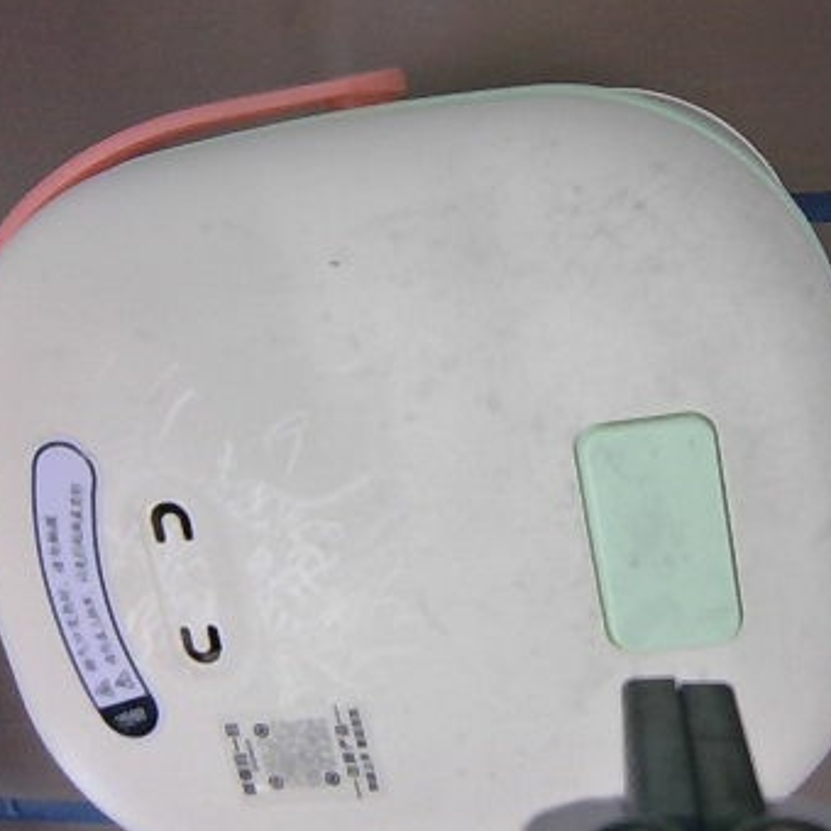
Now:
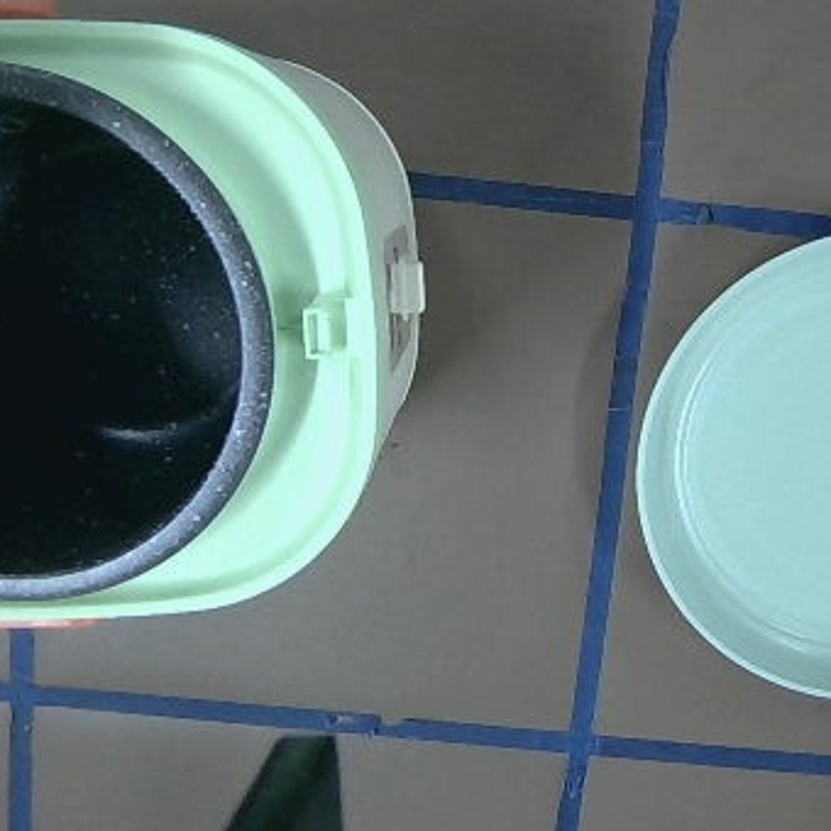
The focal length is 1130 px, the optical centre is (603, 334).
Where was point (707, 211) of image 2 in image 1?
out of view
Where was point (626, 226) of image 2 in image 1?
out of view
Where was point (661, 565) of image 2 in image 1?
out of view
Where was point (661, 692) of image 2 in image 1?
out of view
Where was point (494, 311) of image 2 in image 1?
out of view
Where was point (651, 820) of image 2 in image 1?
out of view
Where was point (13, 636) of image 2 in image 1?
hidden
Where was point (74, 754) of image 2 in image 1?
out of view
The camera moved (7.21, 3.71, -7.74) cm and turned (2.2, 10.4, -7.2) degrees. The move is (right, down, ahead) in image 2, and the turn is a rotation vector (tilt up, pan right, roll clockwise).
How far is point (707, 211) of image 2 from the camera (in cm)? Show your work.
In image 1: out of view, so can't triangulate
Depth ≈ 46.2 cm
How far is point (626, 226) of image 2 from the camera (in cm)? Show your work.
In image 1: out of view, so can't triangulate
Depth ≈ 46.2 cm
